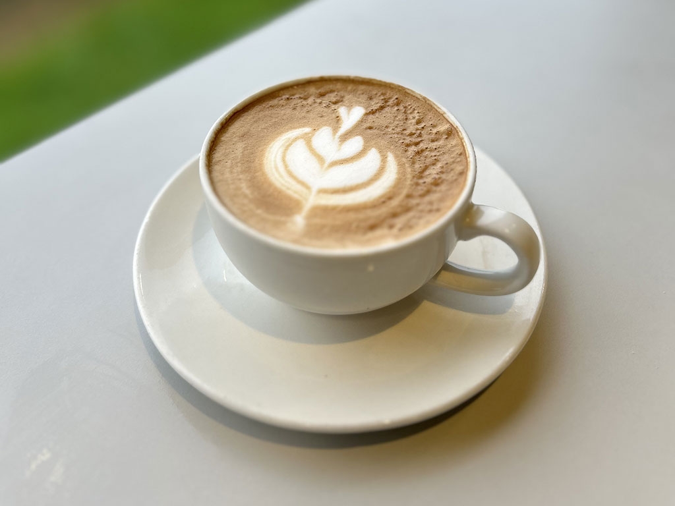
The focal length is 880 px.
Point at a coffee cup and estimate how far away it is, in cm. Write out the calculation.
Location: (361, 200)
Opposite edges: (202, 155), (539, 246)
Size in pixels = √((539 − 202)² + (246 − 155)²) = 349 px
True size ≈ 12.5 cm
Depth = focal length × true size / size in pixels = 880 × 12.5 / 349 = 31.5 cm
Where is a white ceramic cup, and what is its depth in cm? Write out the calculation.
Location: (372, 263)
Opposite edges: (218, 240), (536, 258)
Size in pixels = √((536 − 218)² + (258 − 240)²) = 319 px
True size ≈ 11.0 cm
Depth = focal length × true size / size in pixels = 880 × 11.0 / 319 = 30.3 cm
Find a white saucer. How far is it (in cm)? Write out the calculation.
Location: (316, 345)
Opposite edges: (140, 308), (525, 342)
Size in pixels = √((525 − 140)² + (342 − 308)²) = 386 px
True size ≈ 13.9 cm
Depth = focal length × true size / size in pixels = 880 × 13.9 / 386 = 31.7 cm
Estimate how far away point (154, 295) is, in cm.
32.4
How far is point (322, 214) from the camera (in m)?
0.306
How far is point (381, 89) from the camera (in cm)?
35.9
